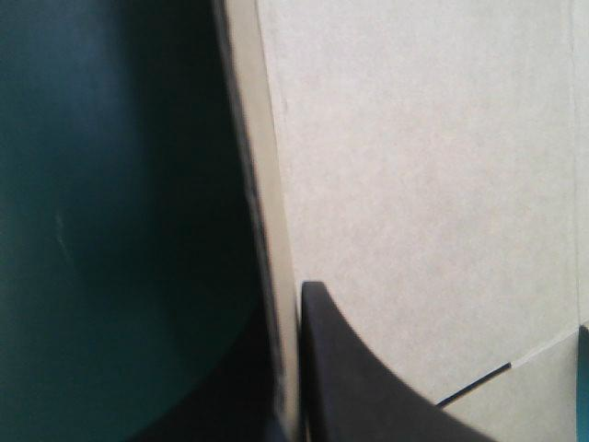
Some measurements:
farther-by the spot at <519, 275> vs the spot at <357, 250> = 38 mm
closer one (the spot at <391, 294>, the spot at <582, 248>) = The spot at <391, 294>
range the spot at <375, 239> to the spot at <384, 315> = 37 mm
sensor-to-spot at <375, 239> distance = 206 mm
